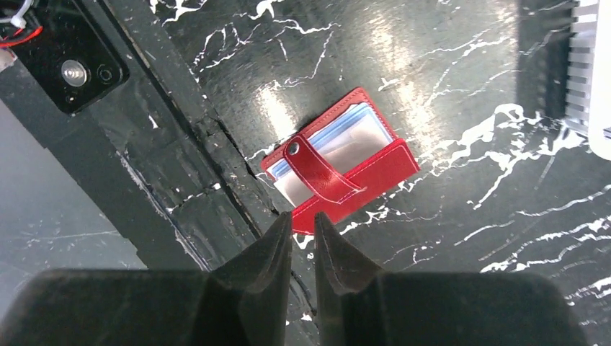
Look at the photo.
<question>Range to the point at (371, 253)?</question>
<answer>The point at (371, 253) sits about 29.6 cm away.</answer>
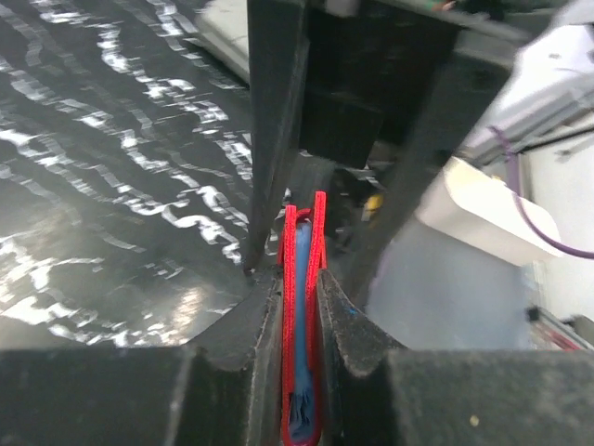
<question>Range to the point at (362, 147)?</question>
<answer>The point at (362, 147) sits about 20.4 cm away.</answer>
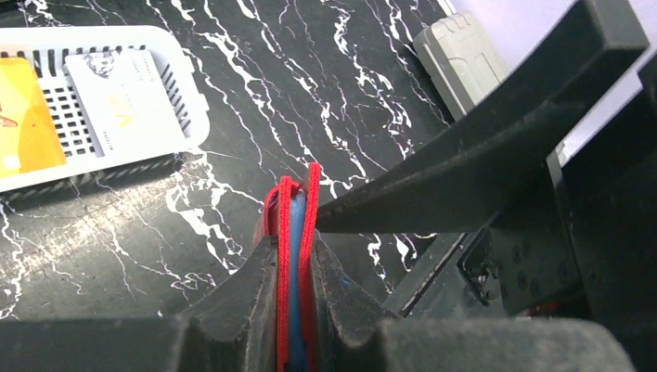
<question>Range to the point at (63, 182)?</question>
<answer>The point at (63, 182) sits about 28.6 cm away.</answer>
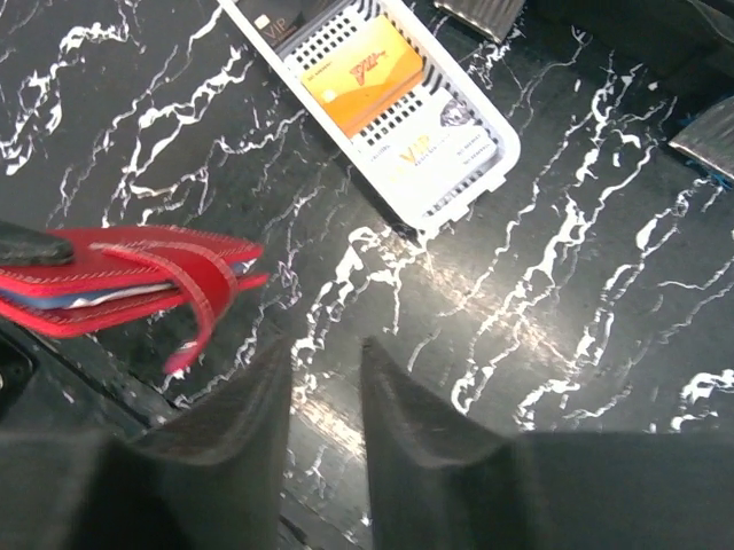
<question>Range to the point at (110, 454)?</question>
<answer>The point at (110, 454) sits about 3.4 cm away.</answer>
